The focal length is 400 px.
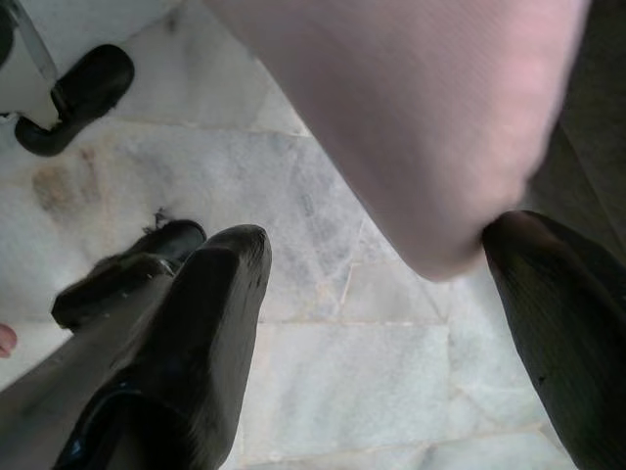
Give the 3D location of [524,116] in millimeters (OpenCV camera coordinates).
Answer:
(45, -24, 84)

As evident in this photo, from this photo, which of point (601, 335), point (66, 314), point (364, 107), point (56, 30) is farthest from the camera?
point (56, 30)

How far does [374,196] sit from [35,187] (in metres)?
0.655

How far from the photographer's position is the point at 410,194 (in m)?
0.090

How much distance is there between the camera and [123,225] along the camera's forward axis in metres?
0.608

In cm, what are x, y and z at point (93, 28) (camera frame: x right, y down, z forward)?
(-30.2, -27.4, 54.3)

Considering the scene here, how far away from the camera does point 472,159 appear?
84 millimetres

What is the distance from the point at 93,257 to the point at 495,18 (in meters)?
0.658

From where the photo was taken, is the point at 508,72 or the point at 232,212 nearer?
the point at 508,72

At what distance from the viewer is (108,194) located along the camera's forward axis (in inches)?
23.39

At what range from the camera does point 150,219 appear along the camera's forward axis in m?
0.615

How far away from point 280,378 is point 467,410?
0.393 meters

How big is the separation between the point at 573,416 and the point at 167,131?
60.6 centimetres

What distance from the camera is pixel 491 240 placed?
0.088 m

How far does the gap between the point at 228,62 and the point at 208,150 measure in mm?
131

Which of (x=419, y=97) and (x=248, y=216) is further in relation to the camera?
(x=248, y=216)

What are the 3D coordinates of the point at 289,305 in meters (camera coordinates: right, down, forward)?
(-0.041, 0.128, 0.669)

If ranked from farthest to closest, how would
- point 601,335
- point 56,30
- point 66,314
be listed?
point 56,30
point 66,314
point 601,335

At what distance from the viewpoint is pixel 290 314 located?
0.671m

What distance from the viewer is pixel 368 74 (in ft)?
0.249

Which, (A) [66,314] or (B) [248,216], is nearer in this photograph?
(A) [66,314]

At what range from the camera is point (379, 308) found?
2.321 ft
